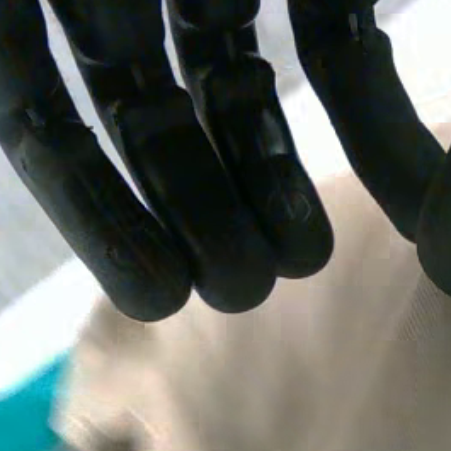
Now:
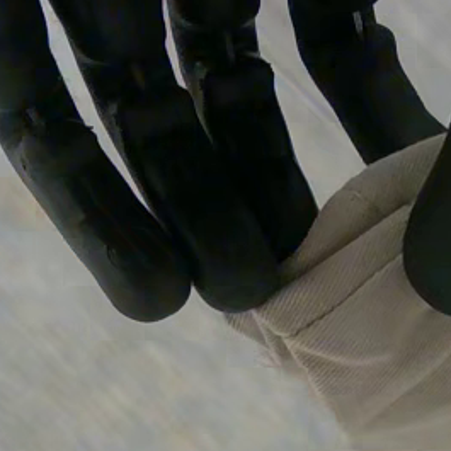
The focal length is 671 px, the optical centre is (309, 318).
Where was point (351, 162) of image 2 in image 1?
out of view
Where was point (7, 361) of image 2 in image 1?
out of view
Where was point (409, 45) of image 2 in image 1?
out of view
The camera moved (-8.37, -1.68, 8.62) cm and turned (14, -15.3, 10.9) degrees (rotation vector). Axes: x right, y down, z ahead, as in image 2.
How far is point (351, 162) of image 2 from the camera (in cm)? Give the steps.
Same point in image 1: out of view, so can't triangulate
Estimated depth ≈ 54.8 cm
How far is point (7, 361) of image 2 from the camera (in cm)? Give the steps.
Same point in image 1: out of view, so can't triangulate
Estimated depth ≈ 53.6 cm
